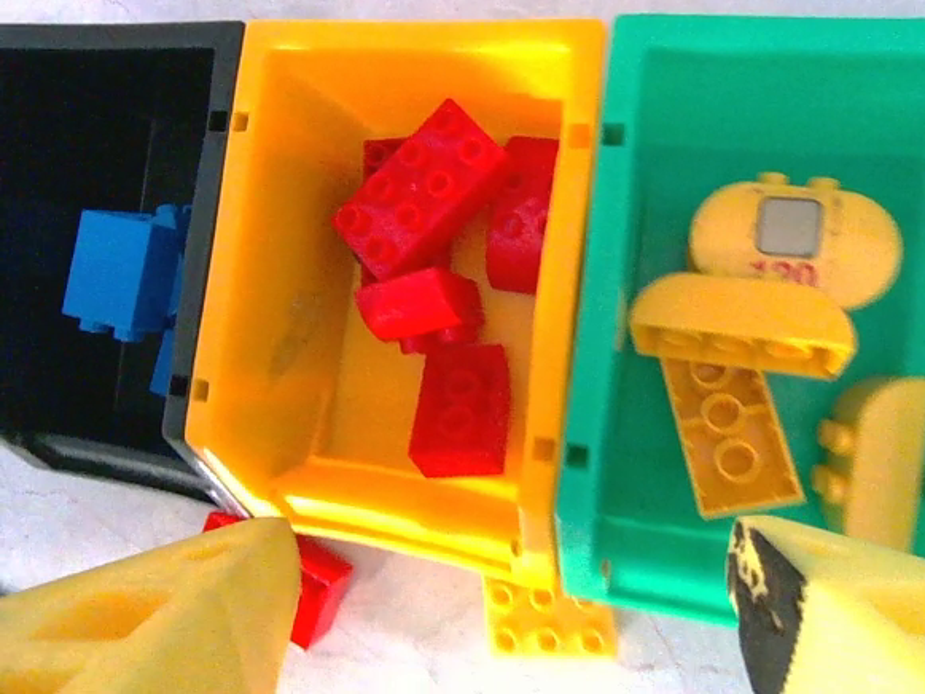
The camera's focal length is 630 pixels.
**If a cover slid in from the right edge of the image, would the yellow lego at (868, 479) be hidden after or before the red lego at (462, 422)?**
Before

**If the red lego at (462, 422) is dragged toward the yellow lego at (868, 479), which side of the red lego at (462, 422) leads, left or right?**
Right

